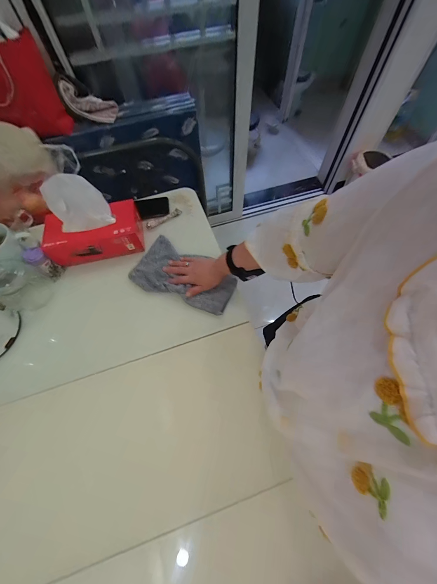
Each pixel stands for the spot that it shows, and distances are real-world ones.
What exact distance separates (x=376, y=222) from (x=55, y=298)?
72.2cm

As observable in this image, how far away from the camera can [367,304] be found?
0.707 ft

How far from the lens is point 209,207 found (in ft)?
5.17

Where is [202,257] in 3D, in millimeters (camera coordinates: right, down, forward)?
(-42, -89, 622)

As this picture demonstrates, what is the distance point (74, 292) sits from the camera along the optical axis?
26.23 inches

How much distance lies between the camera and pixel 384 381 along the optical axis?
7.27 inches

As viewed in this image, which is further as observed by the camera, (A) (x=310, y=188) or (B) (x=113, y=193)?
(A) (x=310, y=188)

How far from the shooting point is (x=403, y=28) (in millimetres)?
867

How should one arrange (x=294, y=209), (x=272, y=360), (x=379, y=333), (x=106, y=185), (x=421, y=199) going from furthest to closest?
(x=294, y=209), (x=106, y=185), (x=272, y=360), (x=379, y=333), (x=421, y=199)

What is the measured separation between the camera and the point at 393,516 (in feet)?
0.59

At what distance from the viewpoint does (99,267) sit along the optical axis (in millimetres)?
693

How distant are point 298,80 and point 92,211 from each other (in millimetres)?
2144

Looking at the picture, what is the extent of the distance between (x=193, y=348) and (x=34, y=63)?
0.95 metres

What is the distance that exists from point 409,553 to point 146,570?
0.50 m

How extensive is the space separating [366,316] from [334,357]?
0.170 ft

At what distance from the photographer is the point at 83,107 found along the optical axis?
2.854 feet

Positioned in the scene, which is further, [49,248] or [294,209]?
[294,209]

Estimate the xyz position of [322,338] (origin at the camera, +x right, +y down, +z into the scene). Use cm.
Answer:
(11.3, 5.0, 25.8)

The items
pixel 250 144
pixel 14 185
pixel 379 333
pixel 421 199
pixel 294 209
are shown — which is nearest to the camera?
pixel 421 199

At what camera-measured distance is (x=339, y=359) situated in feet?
0.76

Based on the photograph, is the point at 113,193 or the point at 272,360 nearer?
the point at 272,360

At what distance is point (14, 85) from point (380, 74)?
1.40 m

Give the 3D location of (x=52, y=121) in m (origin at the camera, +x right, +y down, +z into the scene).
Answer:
(-0.567, -0.579, 0.805)
